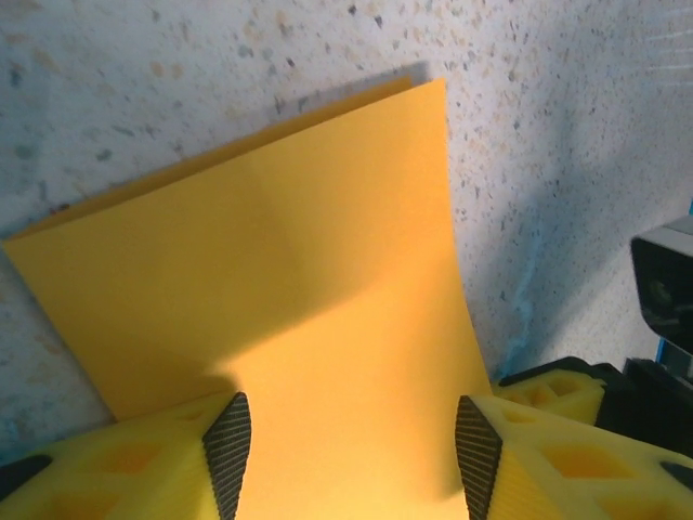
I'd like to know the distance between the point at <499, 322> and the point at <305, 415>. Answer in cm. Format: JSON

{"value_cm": 10.6}

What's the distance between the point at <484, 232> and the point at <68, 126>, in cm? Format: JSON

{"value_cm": 13.0}

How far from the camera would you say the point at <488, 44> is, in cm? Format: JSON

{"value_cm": 12.9}

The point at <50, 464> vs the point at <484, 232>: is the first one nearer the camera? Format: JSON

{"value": true}

